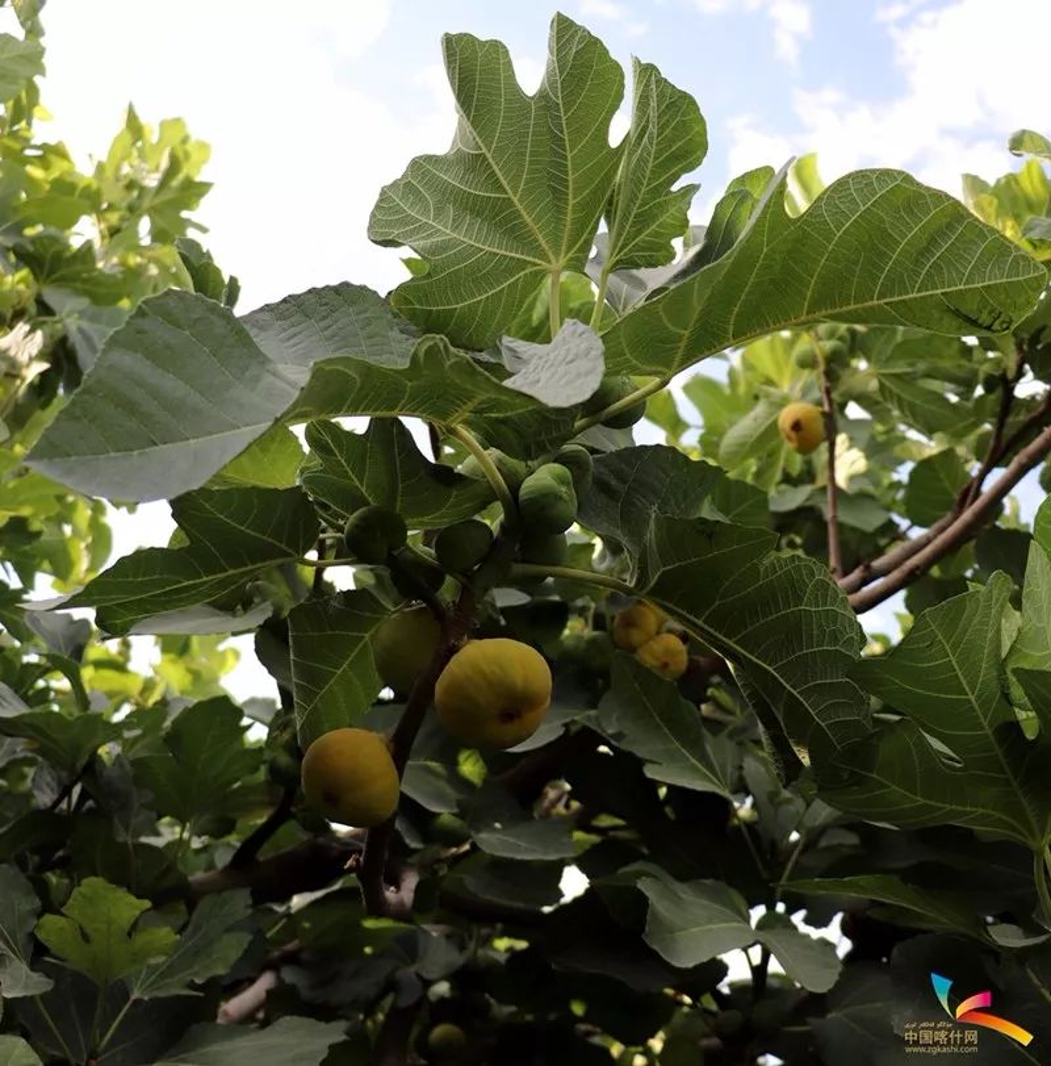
Q: open gripper how much for the ripe yellow fig at (493, 693)? Use a full sentence.
A: To grasp the ripe yellow fig at (493, 693), the gripper must open about 47 millimeters.
Q: The large lobed leaf at (258, 384) and the ripe yellow fig at (493, 693): which is further from the camera? Use a full sentence.
A: Of the large lobed leaf at (258, 384) and the ripe yellow fig at (493, 693), the one farther from the camera is the ripe yellow fig.
